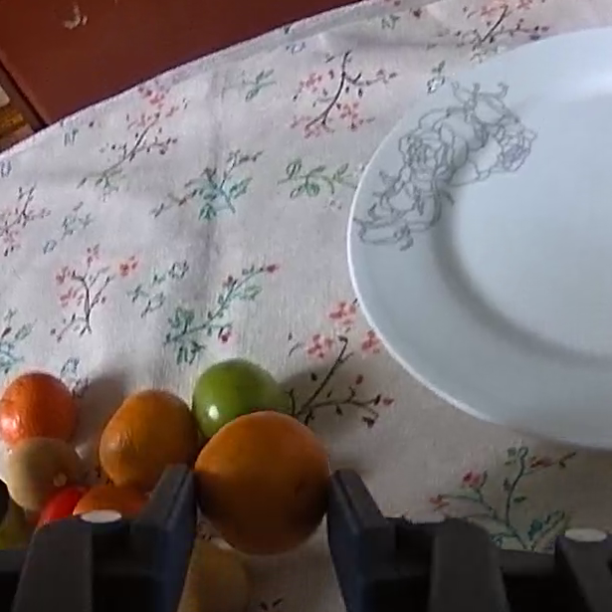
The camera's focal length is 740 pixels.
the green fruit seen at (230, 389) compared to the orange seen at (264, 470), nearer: the orange
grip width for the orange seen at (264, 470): 2.6cm
